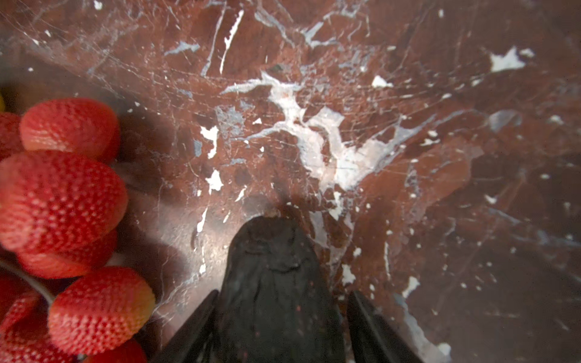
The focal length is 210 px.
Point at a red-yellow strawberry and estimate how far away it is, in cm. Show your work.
Location: (63, 194)
Opposite edges: (63, 152), (63, 250)
Apparent span = 250 - 152 = 98 px
Actual span: about 3.6 cm
Depth = focal length * actual span / apparent span = 210 * 3.6 / 98 = 7.7 cm
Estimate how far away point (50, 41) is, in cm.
13.4
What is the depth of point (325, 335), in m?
0.07
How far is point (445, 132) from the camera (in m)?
0.09
